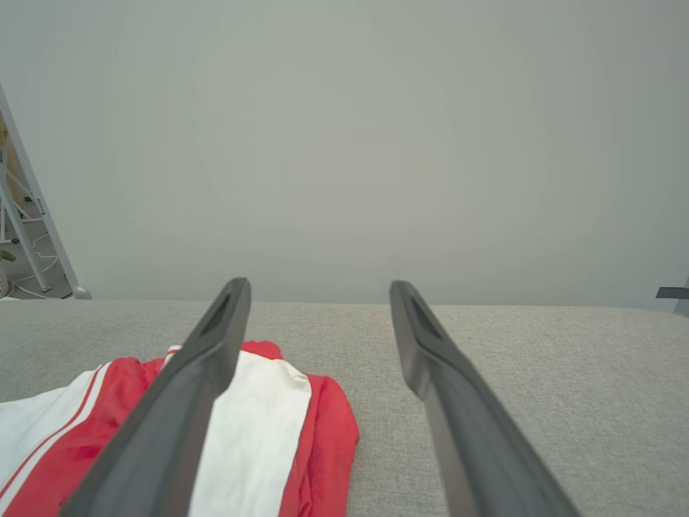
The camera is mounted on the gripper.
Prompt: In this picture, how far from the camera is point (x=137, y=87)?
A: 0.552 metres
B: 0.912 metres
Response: A: 0.552 metres

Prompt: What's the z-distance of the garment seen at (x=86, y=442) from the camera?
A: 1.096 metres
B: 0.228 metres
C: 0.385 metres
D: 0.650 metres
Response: B: 0.228 metres

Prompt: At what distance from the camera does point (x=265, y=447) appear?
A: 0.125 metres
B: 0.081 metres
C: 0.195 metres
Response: C: 0.195 metres

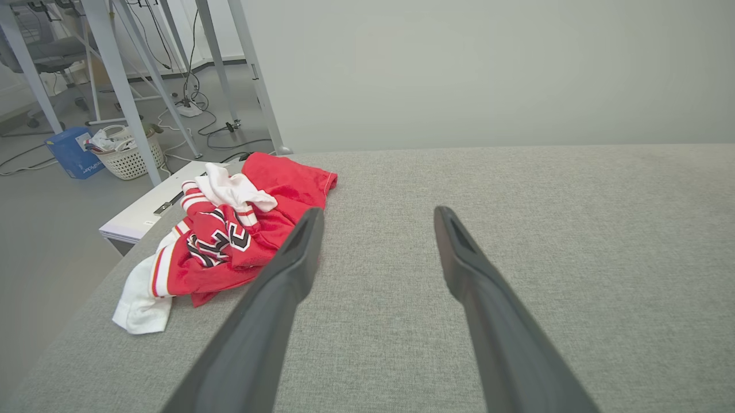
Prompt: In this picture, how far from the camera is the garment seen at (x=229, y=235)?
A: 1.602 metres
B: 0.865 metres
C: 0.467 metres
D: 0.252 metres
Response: D: 0.252 metres

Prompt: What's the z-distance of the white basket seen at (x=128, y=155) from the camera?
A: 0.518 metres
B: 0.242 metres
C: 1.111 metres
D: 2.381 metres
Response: C: 1.111 metres

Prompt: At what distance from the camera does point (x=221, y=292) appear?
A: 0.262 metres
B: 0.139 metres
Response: A: 0.262 metres

